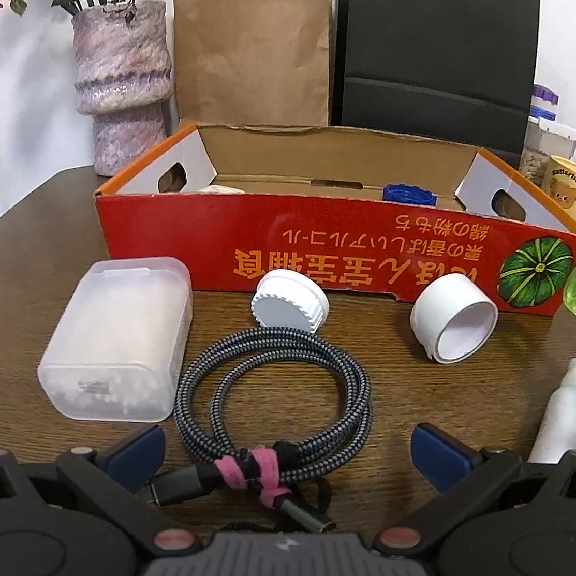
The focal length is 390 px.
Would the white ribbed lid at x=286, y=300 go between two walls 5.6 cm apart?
Yes.
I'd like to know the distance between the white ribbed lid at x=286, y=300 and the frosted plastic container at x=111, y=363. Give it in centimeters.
Roughly 8.9 cm in a straight line.
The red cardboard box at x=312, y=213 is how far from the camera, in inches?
Maybe 8.1 in.
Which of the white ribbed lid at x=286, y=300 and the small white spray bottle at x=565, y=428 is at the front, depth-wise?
Going with the small white spray bottle.
